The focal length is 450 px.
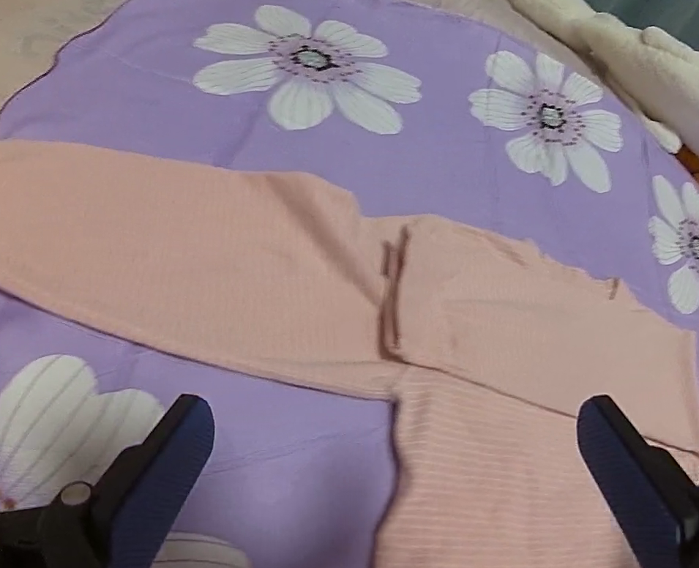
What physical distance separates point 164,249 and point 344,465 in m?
0.16

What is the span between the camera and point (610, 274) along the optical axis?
422 millimetres

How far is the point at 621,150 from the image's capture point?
1.735 feet

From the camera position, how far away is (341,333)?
26.0 cm

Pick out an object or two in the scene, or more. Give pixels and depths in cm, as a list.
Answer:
- purple flowered sheet (400, 162): 38.7 cm

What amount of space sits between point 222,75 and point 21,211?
0.713 feet

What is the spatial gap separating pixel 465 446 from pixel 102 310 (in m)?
0.22

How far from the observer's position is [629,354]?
353 millimetres

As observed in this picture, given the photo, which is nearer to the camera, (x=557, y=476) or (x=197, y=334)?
(x=197, y=334)

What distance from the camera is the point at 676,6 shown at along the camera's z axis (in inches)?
34.70

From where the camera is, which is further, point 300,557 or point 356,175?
point 356,175

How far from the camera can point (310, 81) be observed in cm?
40.3

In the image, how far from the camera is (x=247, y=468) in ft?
0.66

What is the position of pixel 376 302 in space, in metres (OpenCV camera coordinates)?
(0.017, 0.012, 0.282)

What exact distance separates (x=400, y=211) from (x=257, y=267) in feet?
0.44

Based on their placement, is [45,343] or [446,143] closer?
[45,343]

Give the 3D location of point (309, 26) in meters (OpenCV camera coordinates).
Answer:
(-0.054, -0.302, 0.468)

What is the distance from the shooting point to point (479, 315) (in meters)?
0.31
